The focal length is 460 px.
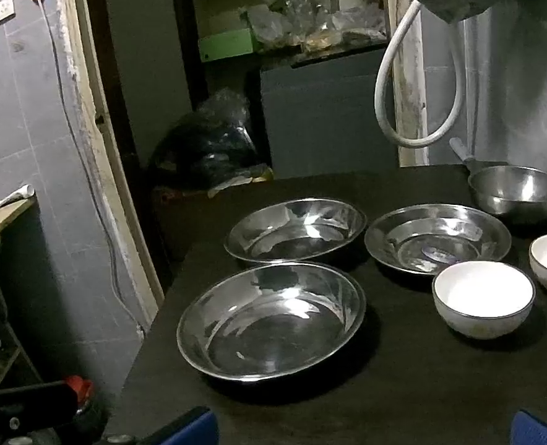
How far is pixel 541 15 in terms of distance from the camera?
0.48 meters

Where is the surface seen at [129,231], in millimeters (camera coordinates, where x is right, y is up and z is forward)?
(-371, -14, 1145)

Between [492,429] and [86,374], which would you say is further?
[86,374]

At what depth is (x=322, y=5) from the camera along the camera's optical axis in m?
2.02

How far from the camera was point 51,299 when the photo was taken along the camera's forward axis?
4.049ft

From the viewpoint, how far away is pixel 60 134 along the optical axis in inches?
40.68

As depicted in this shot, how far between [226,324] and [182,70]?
197.6 cm

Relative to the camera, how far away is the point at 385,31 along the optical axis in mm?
1354

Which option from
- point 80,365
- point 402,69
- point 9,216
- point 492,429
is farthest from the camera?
point 80,365

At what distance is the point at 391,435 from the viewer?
280mm

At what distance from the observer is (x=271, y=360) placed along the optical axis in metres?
0.37

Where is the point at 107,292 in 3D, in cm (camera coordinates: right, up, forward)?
(-46.7, -17.6, 121.2)

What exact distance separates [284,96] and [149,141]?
95.5 centimetres

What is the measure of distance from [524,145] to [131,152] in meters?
0.94

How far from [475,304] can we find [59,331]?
1.27 meters

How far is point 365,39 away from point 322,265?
1.17m

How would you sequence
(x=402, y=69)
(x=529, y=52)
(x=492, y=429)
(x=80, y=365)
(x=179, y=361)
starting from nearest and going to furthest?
1. (x=492, y=429)
2. (x=179, y=361)
3. (x=529, y=52)
4. (x=402, y=69)
5. (x=80, y=365)

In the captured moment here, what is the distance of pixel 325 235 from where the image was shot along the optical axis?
548 mm

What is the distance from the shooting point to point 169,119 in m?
2.14

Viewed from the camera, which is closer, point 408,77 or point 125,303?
point 408,77

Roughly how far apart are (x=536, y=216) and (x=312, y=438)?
1.163 ft

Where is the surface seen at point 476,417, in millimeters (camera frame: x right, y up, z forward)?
(139, -134, 274)
